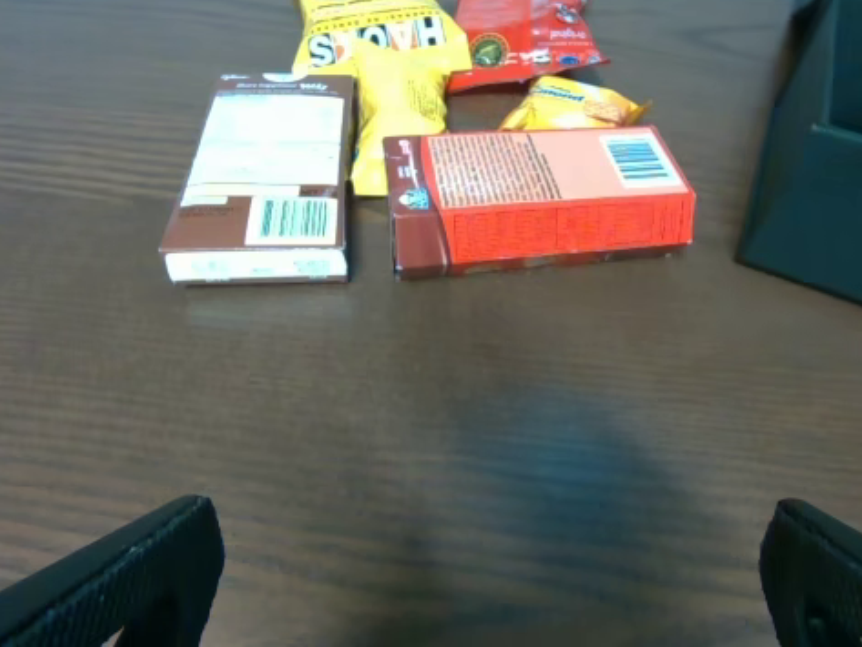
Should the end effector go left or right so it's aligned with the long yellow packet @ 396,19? left
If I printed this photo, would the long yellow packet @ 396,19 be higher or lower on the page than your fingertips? higher
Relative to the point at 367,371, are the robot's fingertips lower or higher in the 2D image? lower
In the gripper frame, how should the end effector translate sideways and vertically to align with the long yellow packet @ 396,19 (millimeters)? 59 left / 79 up
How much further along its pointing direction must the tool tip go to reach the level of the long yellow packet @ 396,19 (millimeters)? 357
